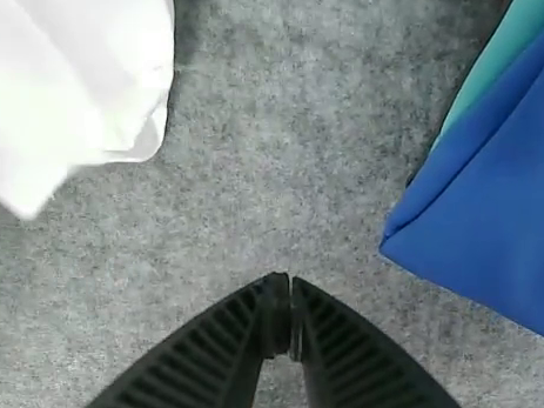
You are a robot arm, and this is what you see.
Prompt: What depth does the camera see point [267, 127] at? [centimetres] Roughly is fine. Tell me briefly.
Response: It's roughly 21 centimeters from the lens.

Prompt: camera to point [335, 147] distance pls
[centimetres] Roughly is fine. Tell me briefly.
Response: Close to 21 centimeters.

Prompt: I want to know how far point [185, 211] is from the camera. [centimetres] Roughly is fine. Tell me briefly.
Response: Somewhere near 23 centimeters.

